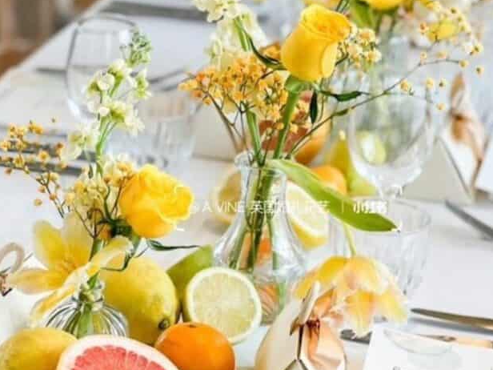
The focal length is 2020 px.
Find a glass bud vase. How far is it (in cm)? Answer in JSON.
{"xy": [263, 238], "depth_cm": 171.4}
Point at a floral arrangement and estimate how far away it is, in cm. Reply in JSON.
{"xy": [306, 76], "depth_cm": 158.5}
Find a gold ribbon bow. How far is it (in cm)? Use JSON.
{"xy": [324, 345], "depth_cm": 156.5}
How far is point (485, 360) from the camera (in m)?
1.681
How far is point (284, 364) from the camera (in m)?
1.534
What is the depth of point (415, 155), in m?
1.954
